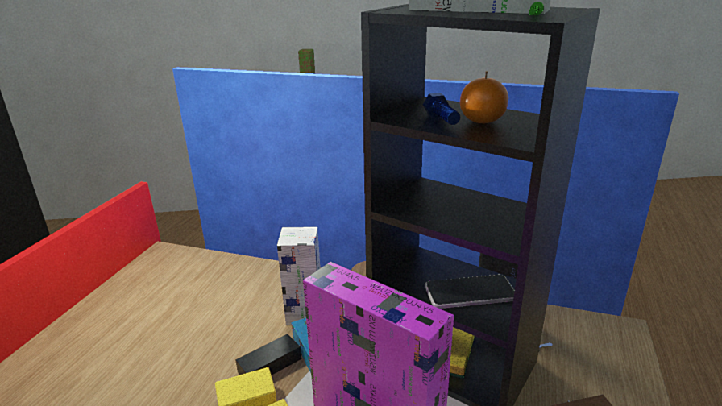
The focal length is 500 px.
**Question:** Depth reading at the box located at 296,267?
**Answer:** Approx. 96.2 centimeters

**Question:** How far into the scene is the block located at 271,356, counting from the camera?
**Answer:** Approx. 90.4 centimeters

**Question:** Next, the distance between the phone located at 470,291 and the block located at 271,356.
**Answer:** Approx. 37.3 centimeters

